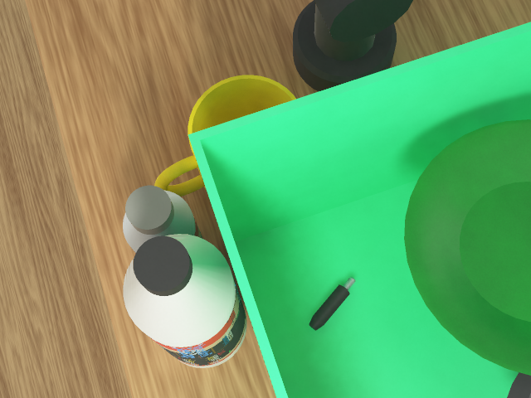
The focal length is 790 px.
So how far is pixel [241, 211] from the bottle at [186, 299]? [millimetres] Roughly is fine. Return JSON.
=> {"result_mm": 132}
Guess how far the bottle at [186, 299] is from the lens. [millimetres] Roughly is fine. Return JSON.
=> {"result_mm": 442}
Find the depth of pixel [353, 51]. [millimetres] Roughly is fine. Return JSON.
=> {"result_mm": 626}
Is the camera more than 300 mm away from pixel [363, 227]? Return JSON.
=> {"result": true}
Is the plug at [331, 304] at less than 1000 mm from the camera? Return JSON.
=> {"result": true}
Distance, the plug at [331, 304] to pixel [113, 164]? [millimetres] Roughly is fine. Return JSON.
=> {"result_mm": 215}
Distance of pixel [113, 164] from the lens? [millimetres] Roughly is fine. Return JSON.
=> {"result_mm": 657}
